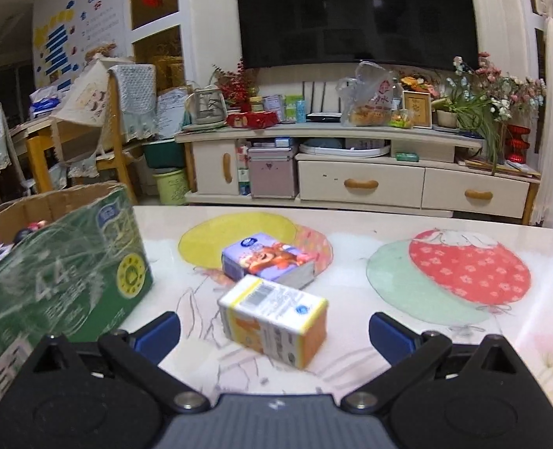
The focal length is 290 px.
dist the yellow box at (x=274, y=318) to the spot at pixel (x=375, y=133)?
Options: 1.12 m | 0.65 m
1.12 m

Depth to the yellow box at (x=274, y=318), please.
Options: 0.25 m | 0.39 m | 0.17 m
0.17 m

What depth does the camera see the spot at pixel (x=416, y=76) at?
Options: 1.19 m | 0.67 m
1.19 m

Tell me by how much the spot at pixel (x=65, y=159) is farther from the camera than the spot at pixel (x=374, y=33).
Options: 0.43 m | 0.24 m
0.24 m

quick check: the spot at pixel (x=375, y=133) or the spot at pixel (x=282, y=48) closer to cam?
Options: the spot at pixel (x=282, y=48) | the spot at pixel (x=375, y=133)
the spot at pixel (x=375, y=133)

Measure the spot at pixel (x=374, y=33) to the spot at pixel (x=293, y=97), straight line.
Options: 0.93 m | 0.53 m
0.53 m

